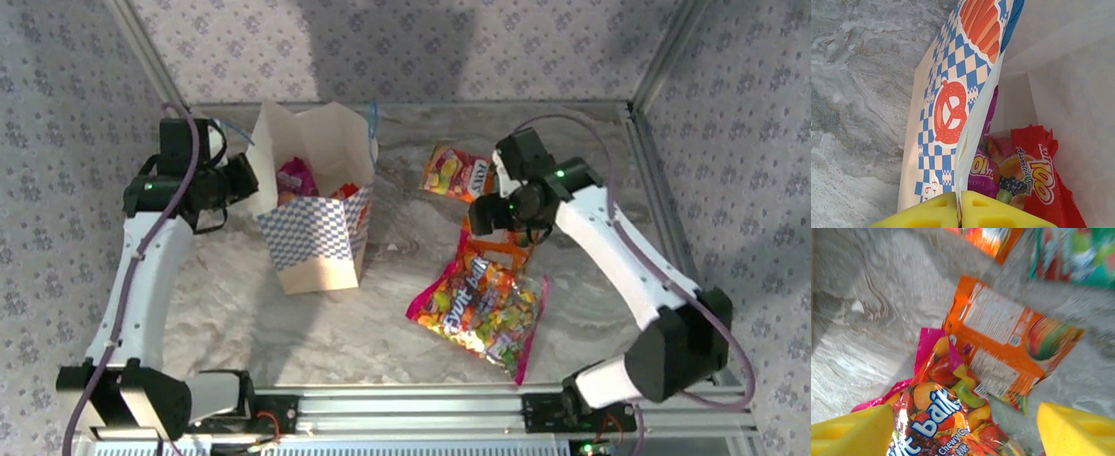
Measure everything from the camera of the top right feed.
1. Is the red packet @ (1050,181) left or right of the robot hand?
right
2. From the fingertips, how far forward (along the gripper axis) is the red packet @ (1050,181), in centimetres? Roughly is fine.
approximately 13 cm
